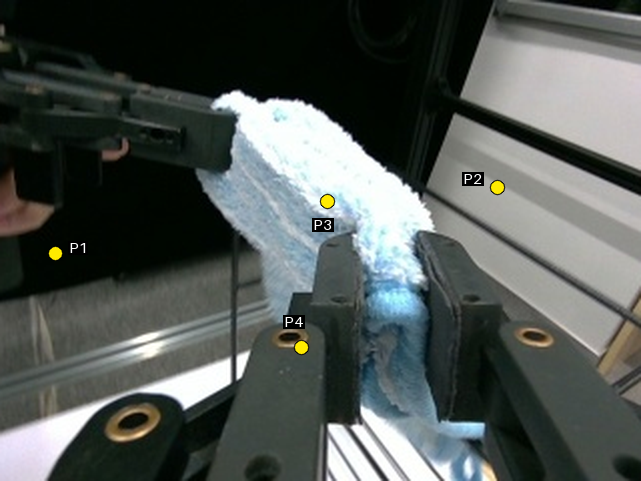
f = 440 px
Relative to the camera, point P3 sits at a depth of 129mm.
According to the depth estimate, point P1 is 1281mm from the camera.
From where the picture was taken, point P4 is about 67mm away.
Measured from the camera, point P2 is 1463mm away.
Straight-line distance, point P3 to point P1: 1378mm.
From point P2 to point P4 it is 1540mm.
